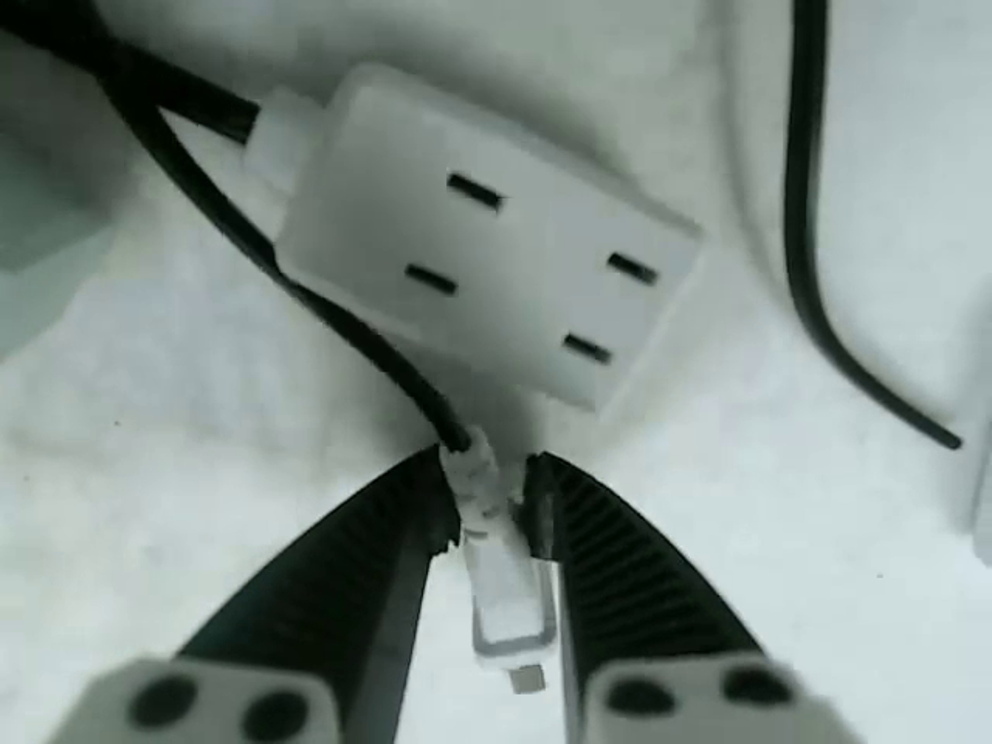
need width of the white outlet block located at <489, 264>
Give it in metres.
0.032 metres.
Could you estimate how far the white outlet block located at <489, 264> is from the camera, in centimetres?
9.7 centimetres.
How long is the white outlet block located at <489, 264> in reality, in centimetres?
5.4 centimetres.
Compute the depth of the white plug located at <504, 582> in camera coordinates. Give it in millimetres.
125 millimetres.
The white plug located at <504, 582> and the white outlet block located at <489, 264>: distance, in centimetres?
6.0 centimetres.
